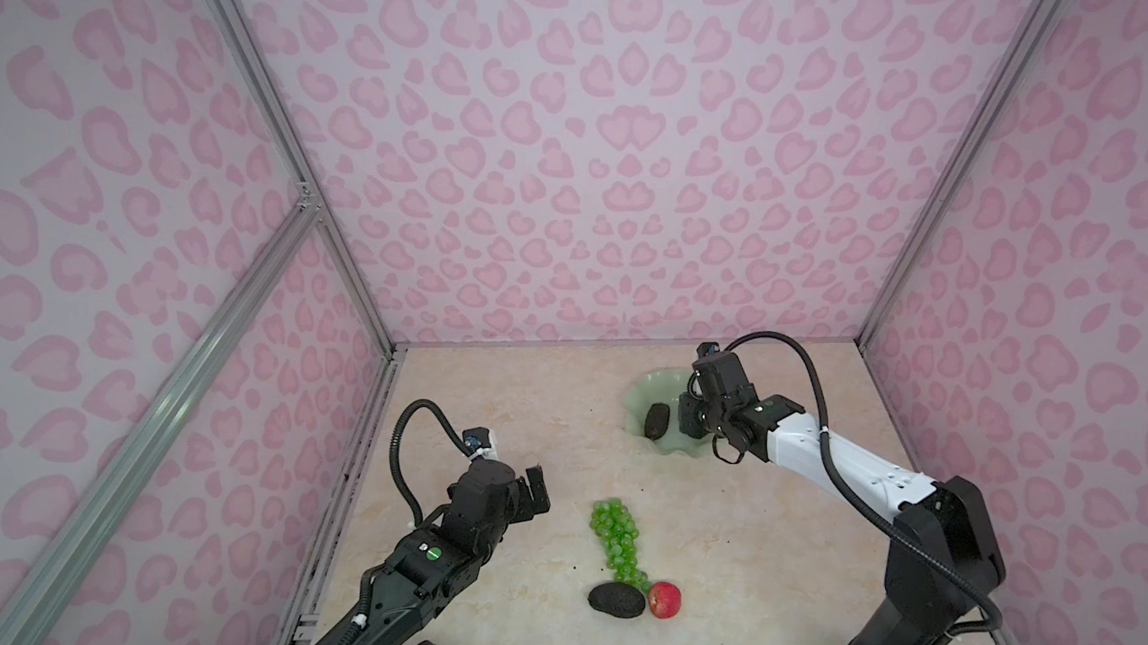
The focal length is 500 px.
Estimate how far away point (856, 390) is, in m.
1.15
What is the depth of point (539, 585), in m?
0.87
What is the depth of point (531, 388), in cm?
114.4
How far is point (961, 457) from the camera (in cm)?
96.4
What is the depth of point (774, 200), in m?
0.99
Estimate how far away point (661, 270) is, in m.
1.12
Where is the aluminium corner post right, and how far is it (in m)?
(961, 158), 0.891 m
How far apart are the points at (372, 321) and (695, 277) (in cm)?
76.2
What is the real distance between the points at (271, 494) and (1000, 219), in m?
1.34
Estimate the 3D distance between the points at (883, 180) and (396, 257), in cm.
99.4
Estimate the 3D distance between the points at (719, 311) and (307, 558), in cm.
101.4
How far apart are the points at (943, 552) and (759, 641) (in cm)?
44.2
